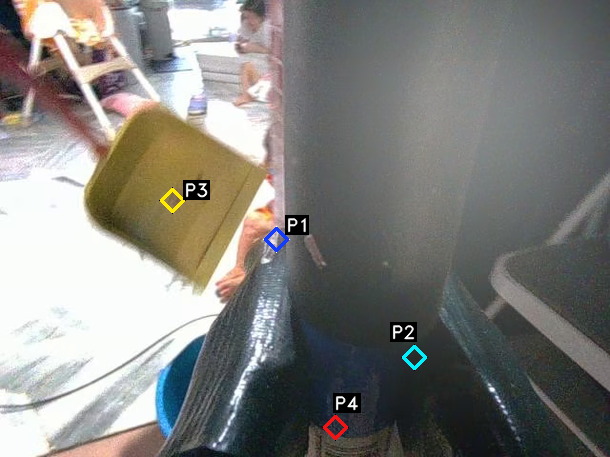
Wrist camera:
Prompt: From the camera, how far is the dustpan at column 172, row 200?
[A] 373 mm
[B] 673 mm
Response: B

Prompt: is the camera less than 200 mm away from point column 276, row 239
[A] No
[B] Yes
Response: B

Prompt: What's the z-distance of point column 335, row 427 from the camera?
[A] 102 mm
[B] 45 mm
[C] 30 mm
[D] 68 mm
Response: D

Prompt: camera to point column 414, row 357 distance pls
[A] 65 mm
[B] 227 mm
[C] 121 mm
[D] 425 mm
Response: A

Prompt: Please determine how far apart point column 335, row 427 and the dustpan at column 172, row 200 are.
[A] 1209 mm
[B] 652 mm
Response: B

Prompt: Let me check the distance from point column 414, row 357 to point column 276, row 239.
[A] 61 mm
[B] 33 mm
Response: B

